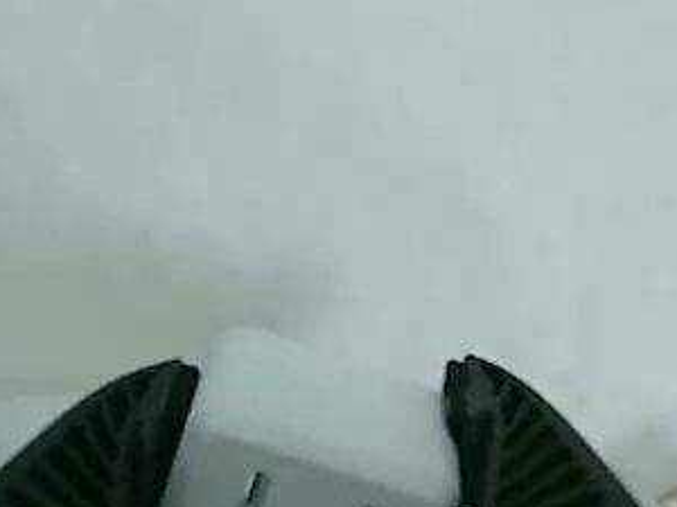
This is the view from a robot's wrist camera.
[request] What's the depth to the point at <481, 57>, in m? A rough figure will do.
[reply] Roughly 0.16 m.
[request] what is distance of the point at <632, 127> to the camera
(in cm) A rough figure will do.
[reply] It's 16 cm away.
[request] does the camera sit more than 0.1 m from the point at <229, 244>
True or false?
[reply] true
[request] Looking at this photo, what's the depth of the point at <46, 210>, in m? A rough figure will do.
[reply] Roughly 0.17 m from the viewpoint.
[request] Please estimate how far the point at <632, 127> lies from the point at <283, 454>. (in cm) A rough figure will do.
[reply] Around 8 cm, point to point.
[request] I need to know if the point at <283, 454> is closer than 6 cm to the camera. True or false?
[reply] false
